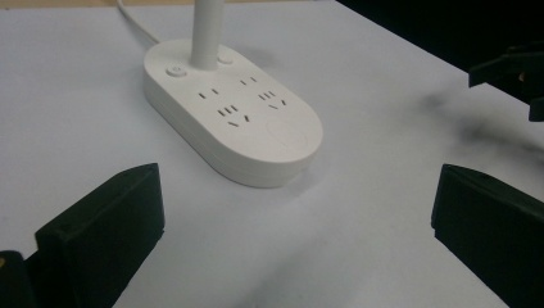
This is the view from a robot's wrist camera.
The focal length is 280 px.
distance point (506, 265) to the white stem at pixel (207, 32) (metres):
0.224
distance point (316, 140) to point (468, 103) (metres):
0.347
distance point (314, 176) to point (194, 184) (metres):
0.098
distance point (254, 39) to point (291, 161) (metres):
0.254
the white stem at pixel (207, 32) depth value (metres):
0.220
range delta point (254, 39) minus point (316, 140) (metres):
0.167
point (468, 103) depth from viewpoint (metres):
0.426
